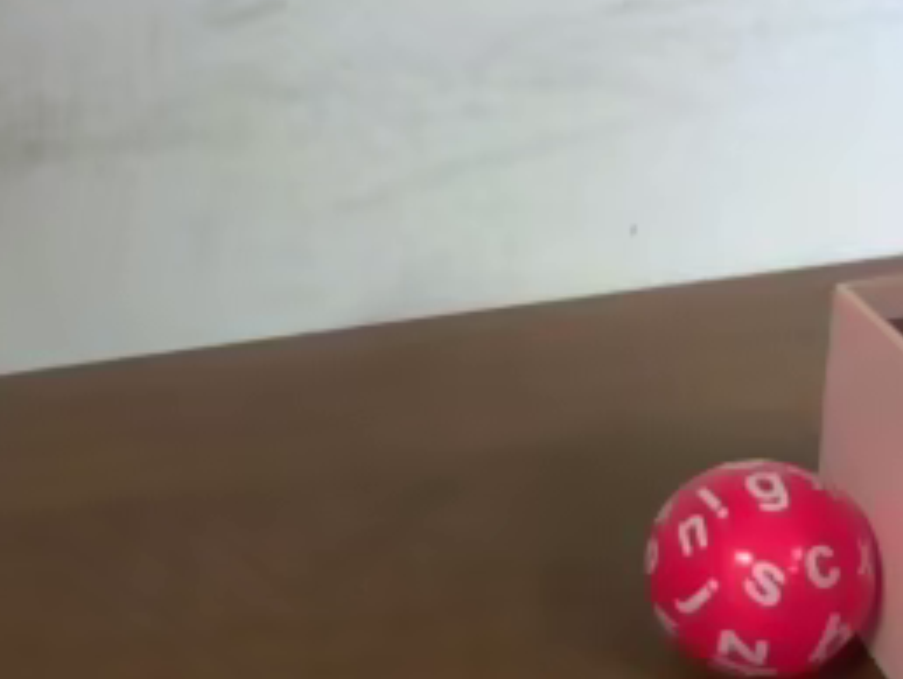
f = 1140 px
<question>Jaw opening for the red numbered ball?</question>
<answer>roughly 62 mm</answer>
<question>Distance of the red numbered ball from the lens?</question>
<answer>roughly 319 mm</answer>
